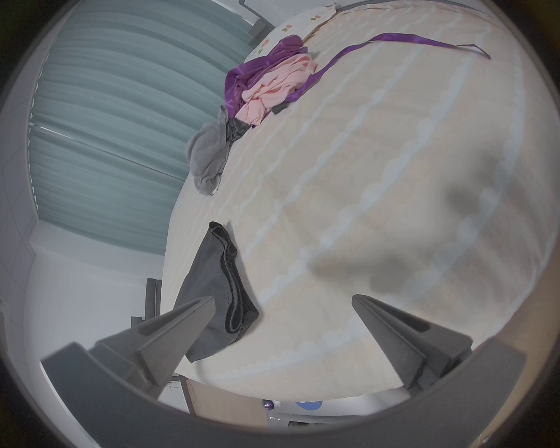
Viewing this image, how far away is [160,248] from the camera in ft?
7.056

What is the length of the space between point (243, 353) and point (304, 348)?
0.383 feet

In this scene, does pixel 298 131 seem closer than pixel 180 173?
Yes

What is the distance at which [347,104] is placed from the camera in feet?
0.518

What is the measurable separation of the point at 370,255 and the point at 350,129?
14.1cm

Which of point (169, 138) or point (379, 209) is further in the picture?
point (169, 138)

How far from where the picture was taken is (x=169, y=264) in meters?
0.790

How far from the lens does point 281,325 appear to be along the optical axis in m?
0.147

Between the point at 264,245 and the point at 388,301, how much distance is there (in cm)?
15.4

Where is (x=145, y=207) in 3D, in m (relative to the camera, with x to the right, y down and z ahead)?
(-1.731, -0.215, 1.552)

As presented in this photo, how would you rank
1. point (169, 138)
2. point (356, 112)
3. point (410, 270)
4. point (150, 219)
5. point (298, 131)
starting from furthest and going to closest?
point (150, 219) → point (169, 138) → point (298, 131) → point (356, 112) → point (410, 270)

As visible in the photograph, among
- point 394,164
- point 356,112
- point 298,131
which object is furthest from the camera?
point 298,131

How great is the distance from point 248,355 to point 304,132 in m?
0.334

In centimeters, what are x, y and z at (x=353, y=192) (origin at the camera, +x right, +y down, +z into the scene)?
(6.9, -3.0, 13.2)

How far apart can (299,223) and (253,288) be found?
0.110 meters

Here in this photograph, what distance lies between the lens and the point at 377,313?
0.201 ft

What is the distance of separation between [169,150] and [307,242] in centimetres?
177.3

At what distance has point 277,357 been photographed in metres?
0.137

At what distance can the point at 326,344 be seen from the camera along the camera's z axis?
0.109 metres

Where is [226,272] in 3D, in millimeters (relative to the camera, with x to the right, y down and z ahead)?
(-81, 73, 215)

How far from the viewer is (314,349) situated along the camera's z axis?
0.375 feet

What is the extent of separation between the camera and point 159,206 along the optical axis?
1.626 metres

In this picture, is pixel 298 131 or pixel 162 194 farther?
pixel 162 194
